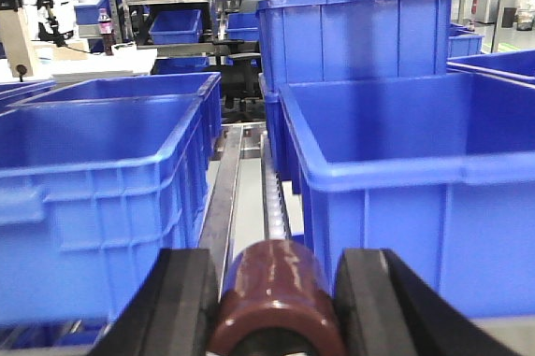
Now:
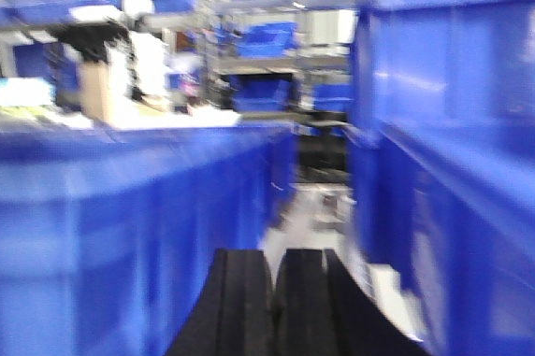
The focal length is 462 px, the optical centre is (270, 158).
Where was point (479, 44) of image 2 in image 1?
[339, 29]
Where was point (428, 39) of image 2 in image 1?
[306, 26]
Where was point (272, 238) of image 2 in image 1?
[211, 167]
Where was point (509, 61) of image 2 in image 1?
[359, 40]
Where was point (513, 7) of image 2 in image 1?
[360, 4]
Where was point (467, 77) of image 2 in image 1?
[332, 51]
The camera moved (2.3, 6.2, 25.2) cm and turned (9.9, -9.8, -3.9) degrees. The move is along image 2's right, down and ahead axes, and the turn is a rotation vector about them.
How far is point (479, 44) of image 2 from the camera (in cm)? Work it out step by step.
Same point in image 1: (339, 29)
Lens distortion: small
Corrected for the turn = (339, 29) rotated by (-9.9, 9.8, 3.9) degrees = (425, 116)
Parallax in y = 116 - 44 = 72 px
Pixels from centre = 116 - 158 = -42 px
Depth = (focal length * move down - pixels from centre * move ahead) / parallax = (462 * 6.2 - (-42) * 25.2) / 72 = (2864.4 - (-1058.4)) / 72 = 3922.8 / 72 = 54.5 cm
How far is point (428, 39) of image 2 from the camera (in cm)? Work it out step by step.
Same point in image 1: (306, 26)
Lens distortion: small
Corrected for the turn = (306, 26) rotated by (-9.9, 9.8, 3.9) degrees = (391, 112)
Parallax in y = 112 - 39 = 73 px
Pixels from centre = 112 - 158 = -46 px
Depth = (focal length * move down - pixels from centre * move ahead) / parallax = (462 * 6.2 - (-46) * 25.2) / 73 = (2864.4 - (-1159.2)) / 73 = 4023.6 / 73 = 55.1 cm
